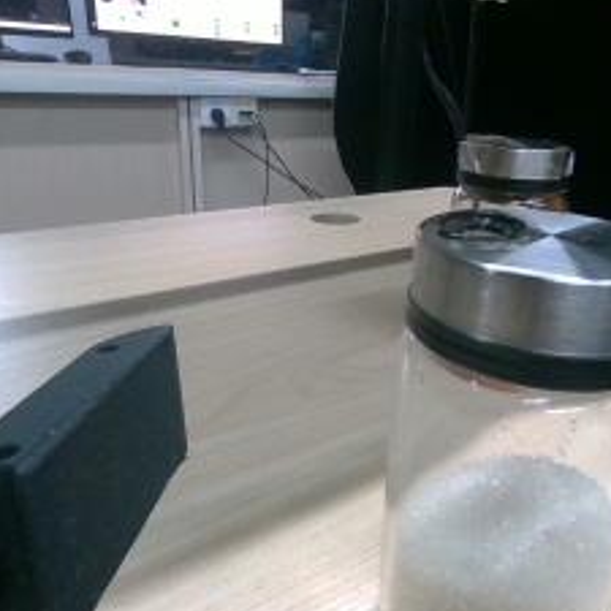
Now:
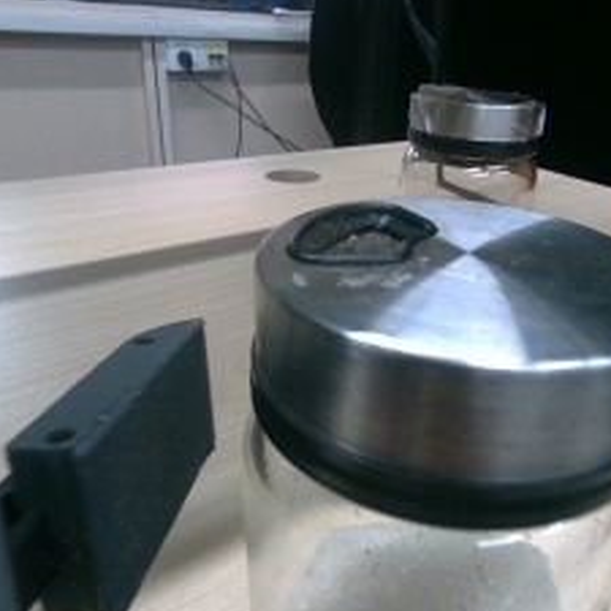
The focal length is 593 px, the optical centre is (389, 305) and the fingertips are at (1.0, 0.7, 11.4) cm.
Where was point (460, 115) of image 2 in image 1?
[503, 158]
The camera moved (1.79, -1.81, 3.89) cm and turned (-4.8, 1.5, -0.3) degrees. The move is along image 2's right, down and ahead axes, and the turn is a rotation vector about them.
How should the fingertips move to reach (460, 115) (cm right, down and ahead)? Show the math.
Same point in image 1: (503, 158)
Lens distortion: small
Without the rotation = (503, 158) rotated by (4.8, -1.5, 0.3) degrees = (490, 105)
Disparity in x = 490 - 460 = 30 px
Pixels from centre = 490 - 389 = 101 px
Depth = (focal length · move right - pixels from centre · move ahead) / disparity = (593 · 1.79 - 101 · 3.89) / 30 = (1061.47 - 392.89) / 30 = 668.58 / 30 = 22.3 cm
Right of the camera = (x - centre x) · depth / focal length = (460 - 389) · 22.3 / 593 = 2.7 cm
Down from the camera = (y - centre y) · depth / focal length = (115 - 305) · 22.3 / 593 = -7.1 cm
Offset = (right, down, depth) - fingertips = (2.7, -7.1, 22.3) - (1.0, 0.7, 11.4) = (1.7, -7.8, 10.9) cm
Is that point where the fingertips would close? no
